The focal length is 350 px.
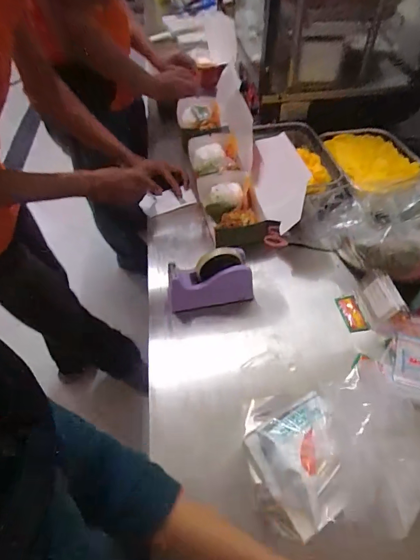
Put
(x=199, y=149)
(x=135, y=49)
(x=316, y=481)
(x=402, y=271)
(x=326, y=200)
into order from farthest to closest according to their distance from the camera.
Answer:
1. (x=135, y=49)
2. (x=199, y=149)
3. (x=326, y=200)
4. (x=402, y=271)
5. (x=316, y=481)

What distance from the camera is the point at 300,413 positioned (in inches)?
15.82

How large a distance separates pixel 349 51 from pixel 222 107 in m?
0.362

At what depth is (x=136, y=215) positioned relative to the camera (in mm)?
1476

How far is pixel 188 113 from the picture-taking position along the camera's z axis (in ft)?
3.613

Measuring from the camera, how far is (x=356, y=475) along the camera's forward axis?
56.1cm

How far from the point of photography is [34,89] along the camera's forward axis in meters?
0.941

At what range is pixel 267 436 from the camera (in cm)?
38.3

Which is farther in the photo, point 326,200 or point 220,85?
point 220,85

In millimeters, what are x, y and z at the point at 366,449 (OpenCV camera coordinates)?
(250, 272, 568)

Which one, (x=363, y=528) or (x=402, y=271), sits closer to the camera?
(x=363, y=528)

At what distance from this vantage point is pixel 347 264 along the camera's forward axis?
737 mm

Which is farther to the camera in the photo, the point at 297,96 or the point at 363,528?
the point at 297,96

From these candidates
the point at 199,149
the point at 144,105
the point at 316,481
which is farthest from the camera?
the point at 144,105

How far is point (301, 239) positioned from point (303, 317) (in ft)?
0.589

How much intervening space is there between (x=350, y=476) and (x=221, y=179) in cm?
65.4

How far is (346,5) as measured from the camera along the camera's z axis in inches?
33.79

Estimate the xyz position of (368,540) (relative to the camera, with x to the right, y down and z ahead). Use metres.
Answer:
(0.232, 0.380, 0.517)

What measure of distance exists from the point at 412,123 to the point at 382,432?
38.65 inches

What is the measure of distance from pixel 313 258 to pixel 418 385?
32.9cm

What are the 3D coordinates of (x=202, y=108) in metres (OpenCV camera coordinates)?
(-0.022, -0.527, 1.091)

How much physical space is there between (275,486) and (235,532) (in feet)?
0.192

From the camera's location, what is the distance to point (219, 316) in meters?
0.686
